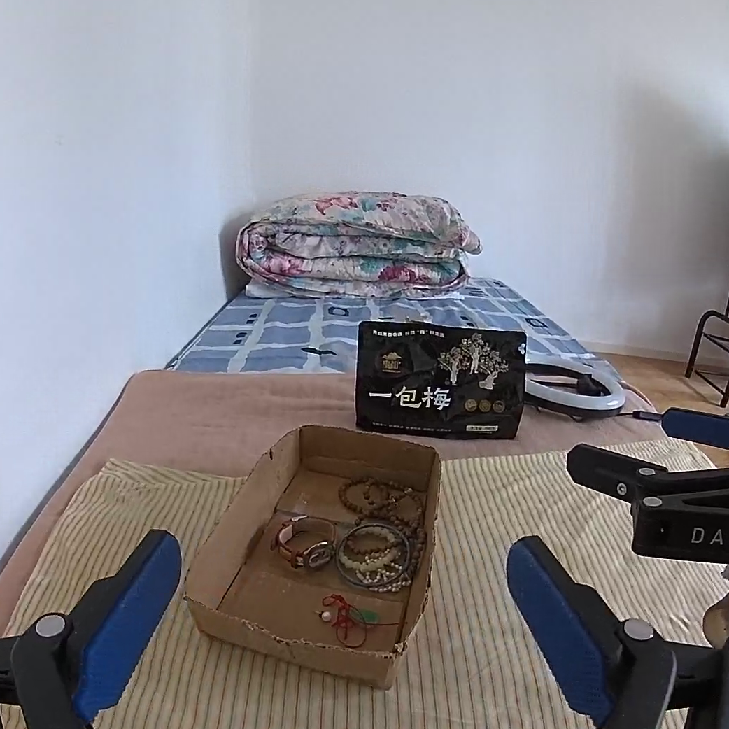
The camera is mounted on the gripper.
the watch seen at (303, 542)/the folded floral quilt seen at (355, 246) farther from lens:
folded floral quilt
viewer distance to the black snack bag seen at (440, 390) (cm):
57.6
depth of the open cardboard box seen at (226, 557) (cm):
35.4
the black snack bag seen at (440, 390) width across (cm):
15.3
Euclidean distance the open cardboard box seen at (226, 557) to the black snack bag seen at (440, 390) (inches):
14.2
